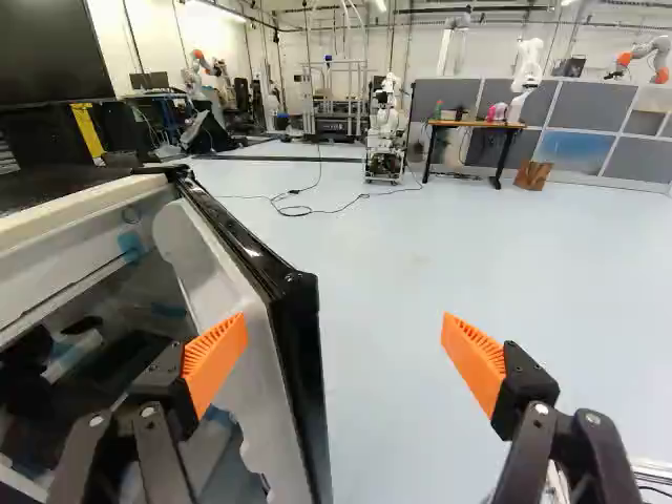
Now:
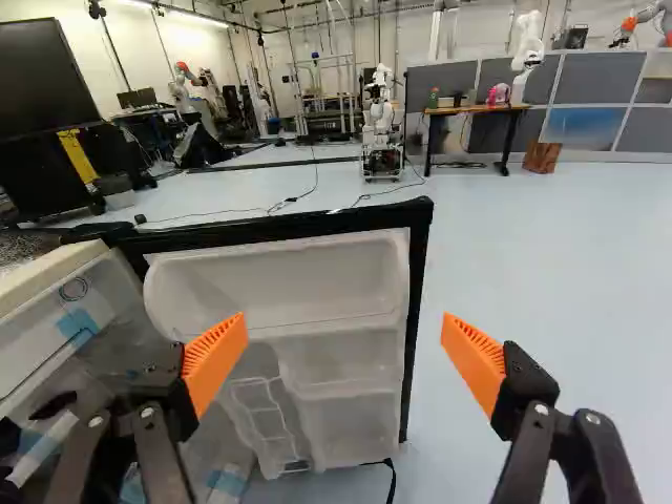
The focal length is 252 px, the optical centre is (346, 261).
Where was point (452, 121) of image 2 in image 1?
[452, 133]
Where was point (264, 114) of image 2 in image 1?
[272, 110]
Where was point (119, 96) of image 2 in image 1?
[131, 76]
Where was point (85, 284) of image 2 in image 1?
[139, 212]
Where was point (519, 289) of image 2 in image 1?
[496, 286]
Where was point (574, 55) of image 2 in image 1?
[570, 82]
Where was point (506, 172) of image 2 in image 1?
[499, 186]
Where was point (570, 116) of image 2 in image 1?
[563, 139]
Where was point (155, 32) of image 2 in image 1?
[174, 18]
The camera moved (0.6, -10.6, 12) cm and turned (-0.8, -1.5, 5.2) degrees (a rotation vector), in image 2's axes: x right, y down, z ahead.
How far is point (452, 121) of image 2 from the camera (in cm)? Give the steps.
Same point in image 1: (452, 133)
Lens distortion: small
Corrected for the turn = (452, 133) rotated by (0.8, 1.5, -5.2) degrees = (448, 118)
Shift in x = 448 - 452 = -4 px, too small to triangulate
Depth by eye ≈ 323.6 cm
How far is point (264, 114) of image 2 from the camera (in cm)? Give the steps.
Same point in image 1: (272, 110)
Lens distortion: small
Corrected for the turn = (272, 110) rotated by (0.8, 1.5, -5.2) degrees = (265, 113)
Shift in x = 265 - 264 = 1 px, too small to triangulate
Depth by eye ≈ 762.1 cm
